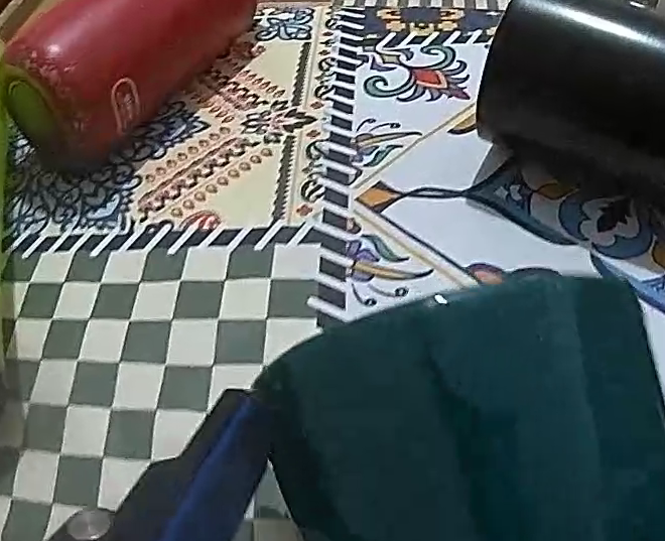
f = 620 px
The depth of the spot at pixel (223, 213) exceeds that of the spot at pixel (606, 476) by 5.2 inches.
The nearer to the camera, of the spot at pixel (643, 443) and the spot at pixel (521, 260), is the spot at pixel (643, 443).
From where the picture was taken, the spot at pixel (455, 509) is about 3.1 inches away.
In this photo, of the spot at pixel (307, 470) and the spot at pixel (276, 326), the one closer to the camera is the spot at pixel (307, 470).
